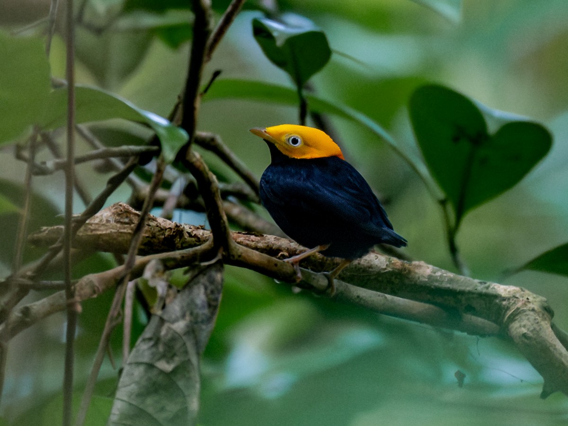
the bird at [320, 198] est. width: 0.038 m.
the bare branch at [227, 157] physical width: 0.006 m.
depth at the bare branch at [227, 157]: 0.411 m.
